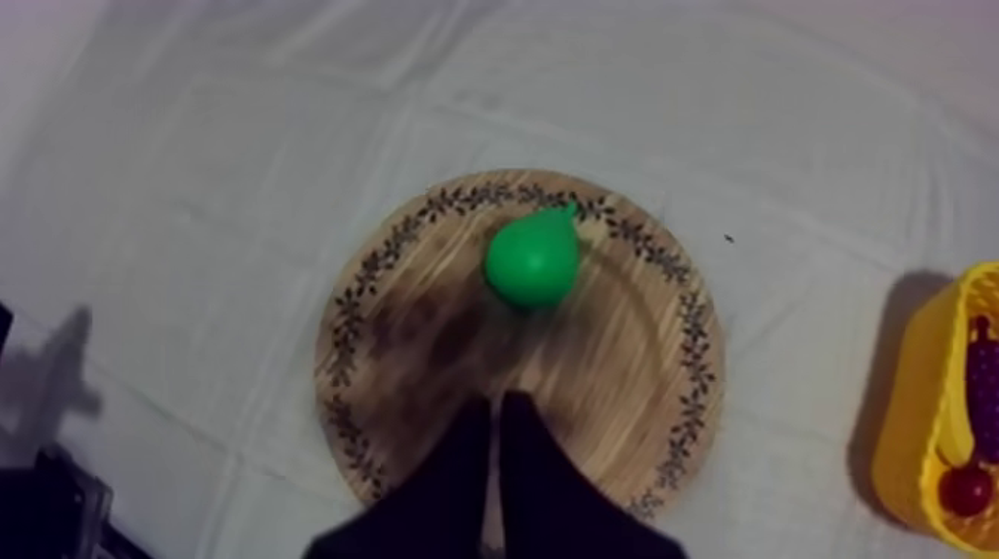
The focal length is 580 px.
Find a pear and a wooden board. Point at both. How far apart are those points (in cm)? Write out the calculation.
Pear: pixel (532, 259), depth ≈ 38.3 cm
Wooden board: pixel (656, 388), depth ≈ 41.5 cm
Offset in the image plane ≈ 13.2 cm
Depth offset = 41.5 - 38.3 = 3.2 cm
Straight-line distance = √(offset in the image plane² + depth offset²) = √(13.2² + 3.2²) = 13.6 cm
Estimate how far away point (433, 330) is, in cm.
43.4
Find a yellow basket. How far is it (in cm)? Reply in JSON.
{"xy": [907, 402], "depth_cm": 36.0}
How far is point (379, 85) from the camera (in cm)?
49.1
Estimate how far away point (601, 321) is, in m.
0.431
